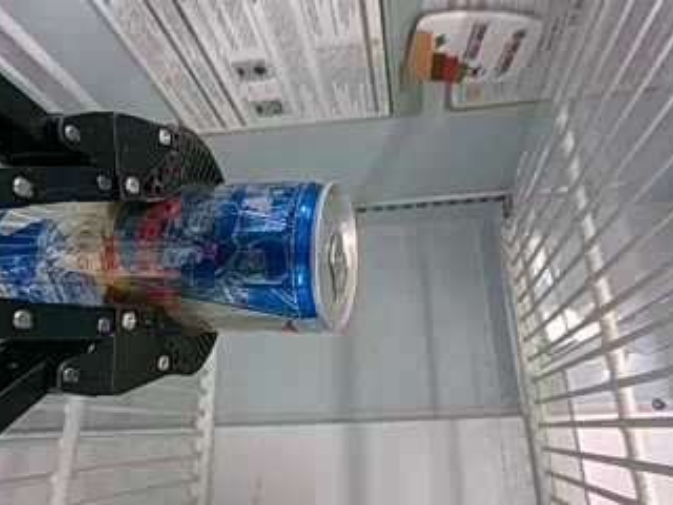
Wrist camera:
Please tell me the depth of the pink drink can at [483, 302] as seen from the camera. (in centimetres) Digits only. not in the image
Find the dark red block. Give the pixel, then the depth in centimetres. not in the image
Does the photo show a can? yes
